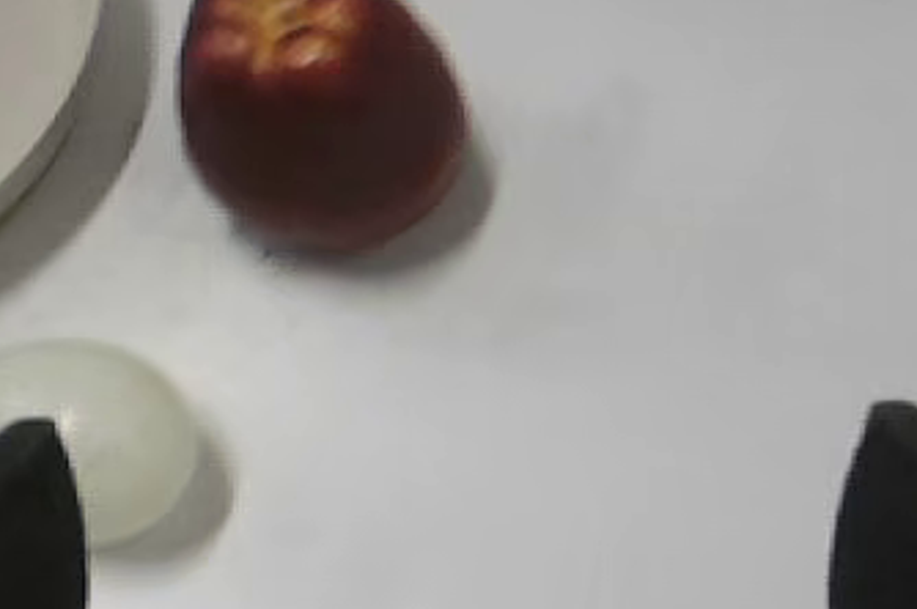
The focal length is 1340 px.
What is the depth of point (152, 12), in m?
0.35
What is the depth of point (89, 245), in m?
0.32
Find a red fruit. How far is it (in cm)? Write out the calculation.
Location: (322, 113)
Edge pixels: (218, 196), (405, 10)
Apparent span = √((405 − 218)² + (196 − 10)²) = 264 px
Real span ≈ 5.9 cm
Depth = focal length × real span ÷ apparent span = 1340 × 5.9 ÷ 264 = 29.9 cm
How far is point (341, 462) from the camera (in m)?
0.30
